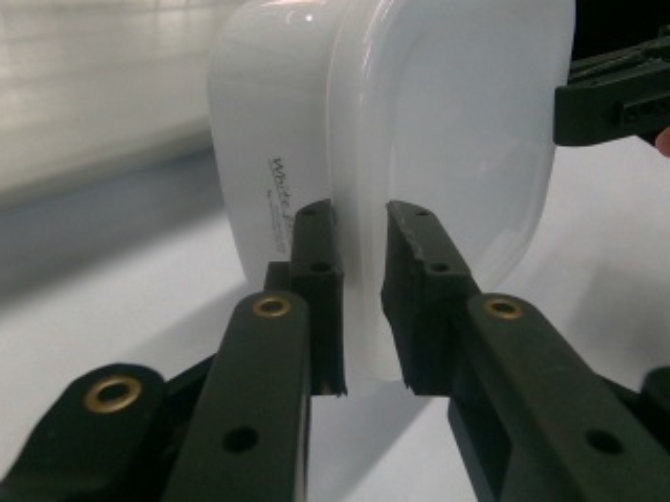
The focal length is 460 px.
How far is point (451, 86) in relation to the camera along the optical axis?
0.476ft

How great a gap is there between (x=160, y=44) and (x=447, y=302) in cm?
27.0

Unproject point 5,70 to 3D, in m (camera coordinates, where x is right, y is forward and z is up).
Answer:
(-0.163, 0.221, 0.090)

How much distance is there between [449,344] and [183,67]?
0.817ft

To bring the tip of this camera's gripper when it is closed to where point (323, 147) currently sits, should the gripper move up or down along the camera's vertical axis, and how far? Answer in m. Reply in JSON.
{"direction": "up", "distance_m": 0.029}

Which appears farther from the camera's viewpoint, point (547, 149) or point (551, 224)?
point (551, 224)

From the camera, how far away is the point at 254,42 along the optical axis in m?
0.126

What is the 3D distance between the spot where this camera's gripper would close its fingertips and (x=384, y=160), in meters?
0.025

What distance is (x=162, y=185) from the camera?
224 mm

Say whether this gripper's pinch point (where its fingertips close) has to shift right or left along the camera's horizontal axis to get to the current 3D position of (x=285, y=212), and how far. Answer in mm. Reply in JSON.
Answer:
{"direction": "left", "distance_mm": 24}

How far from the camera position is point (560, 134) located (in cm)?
17.6

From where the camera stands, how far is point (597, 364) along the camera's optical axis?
0.799 ft

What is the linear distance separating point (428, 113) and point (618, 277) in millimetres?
234

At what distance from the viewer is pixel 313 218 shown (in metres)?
0.105

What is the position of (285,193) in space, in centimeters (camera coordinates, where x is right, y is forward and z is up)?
(-1.5, 13.7, 1.7)

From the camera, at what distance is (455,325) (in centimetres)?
8.2

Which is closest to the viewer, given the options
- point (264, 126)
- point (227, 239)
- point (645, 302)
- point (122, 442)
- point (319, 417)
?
point (122, 442)

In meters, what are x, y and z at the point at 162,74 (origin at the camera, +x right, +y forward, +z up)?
(-0.099, 0.257, 0.101)

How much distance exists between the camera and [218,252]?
21.0cm

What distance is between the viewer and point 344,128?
0.343 feet

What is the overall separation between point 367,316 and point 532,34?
0.375ft

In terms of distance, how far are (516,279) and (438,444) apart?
120mm

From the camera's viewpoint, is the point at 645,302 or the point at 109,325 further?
the point at 645,302

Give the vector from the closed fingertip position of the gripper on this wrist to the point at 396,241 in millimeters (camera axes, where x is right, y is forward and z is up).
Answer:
(5, -10, 4)

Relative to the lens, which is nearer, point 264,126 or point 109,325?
point 264,126

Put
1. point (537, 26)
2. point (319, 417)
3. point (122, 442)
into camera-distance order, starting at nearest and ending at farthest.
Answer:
point (122, 442)
point (537, 26)
point (319, 417)

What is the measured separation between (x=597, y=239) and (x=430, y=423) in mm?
214
